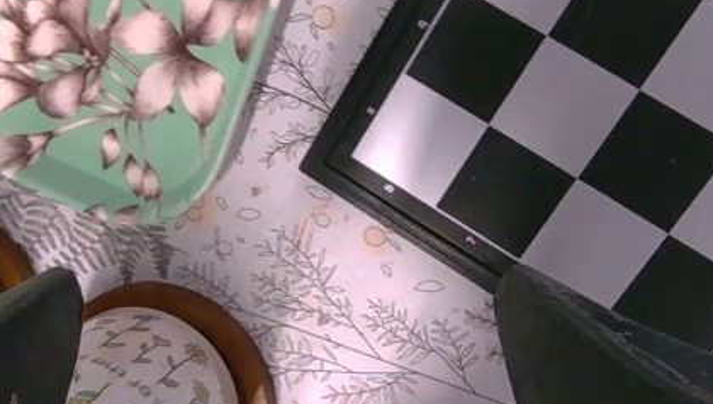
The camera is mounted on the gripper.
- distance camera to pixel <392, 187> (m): 0.275
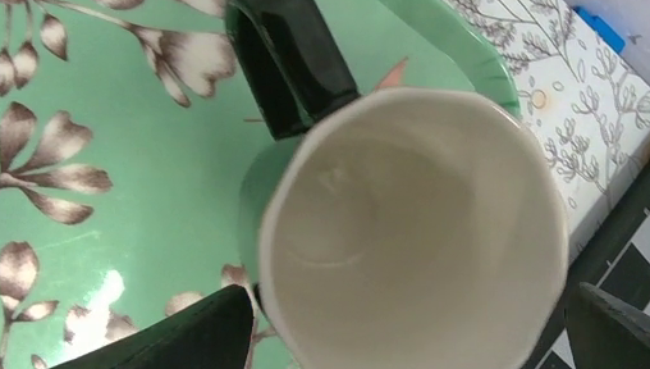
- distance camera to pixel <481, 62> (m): 0.250
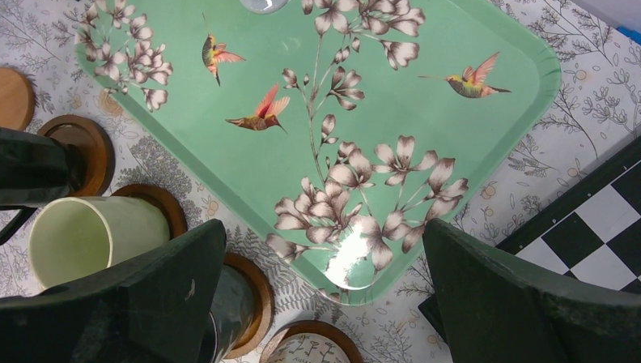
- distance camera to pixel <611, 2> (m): 0.311
